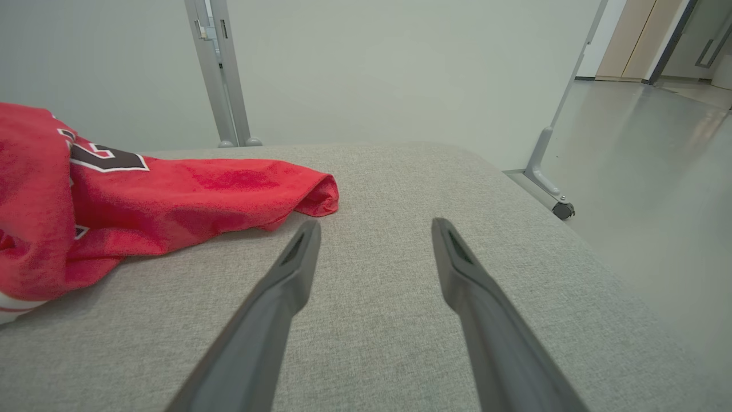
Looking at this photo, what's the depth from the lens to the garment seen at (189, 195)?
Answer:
22.2cm
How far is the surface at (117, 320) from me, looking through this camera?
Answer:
17.5cm
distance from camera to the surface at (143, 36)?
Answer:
51.4cm
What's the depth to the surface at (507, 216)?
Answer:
31.3cm
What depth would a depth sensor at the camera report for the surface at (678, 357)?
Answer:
18.6cm
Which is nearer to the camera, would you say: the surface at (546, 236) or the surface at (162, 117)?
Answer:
the surface at (546, 236)
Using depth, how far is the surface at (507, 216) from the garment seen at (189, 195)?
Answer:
31.2cm
